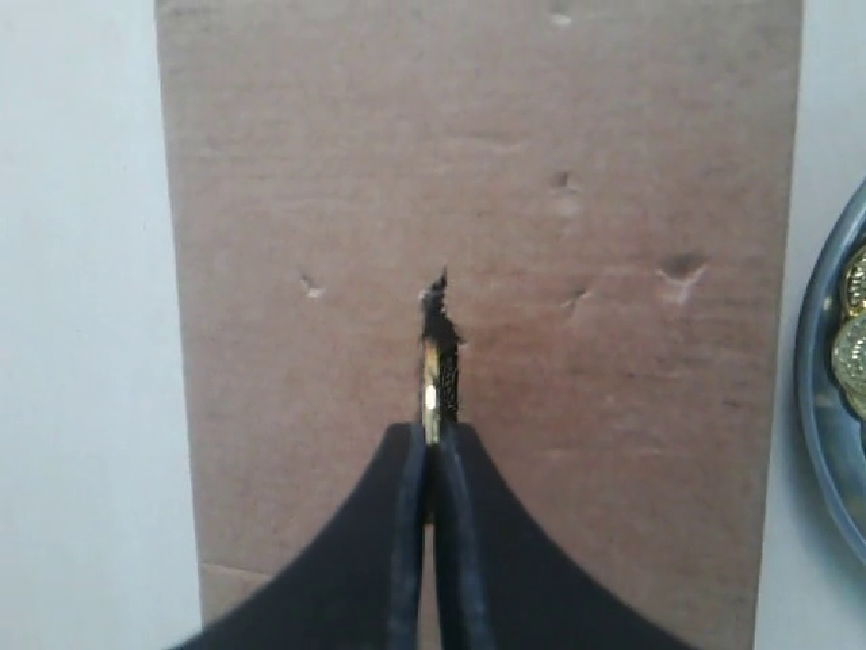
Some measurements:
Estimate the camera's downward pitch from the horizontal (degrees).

68 degrees

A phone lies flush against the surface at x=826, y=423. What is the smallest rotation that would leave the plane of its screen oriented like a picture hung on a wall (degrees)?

65 degrees

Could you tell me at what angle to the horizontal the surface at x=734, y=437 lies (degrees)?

0 degrees

